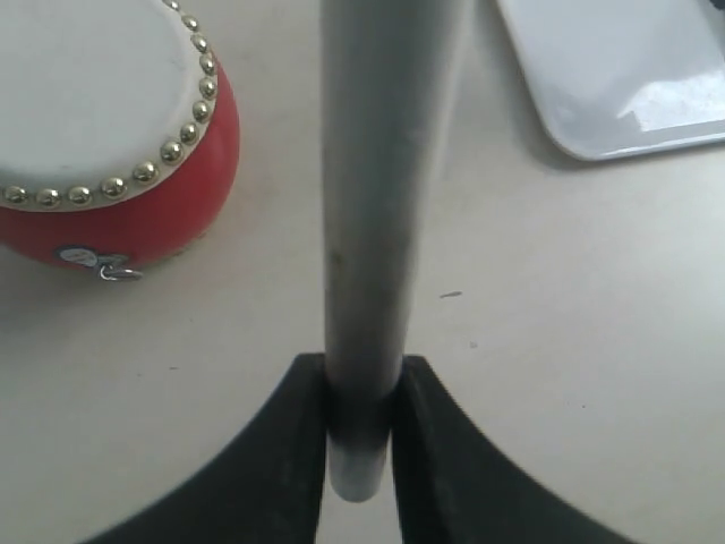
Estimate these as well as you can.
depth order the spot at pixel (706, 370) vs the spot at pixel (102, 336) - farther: the spot at pixel (706, 370)
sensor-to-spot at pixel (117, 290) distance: 12 inches
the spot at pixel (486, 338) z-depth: 13 inches
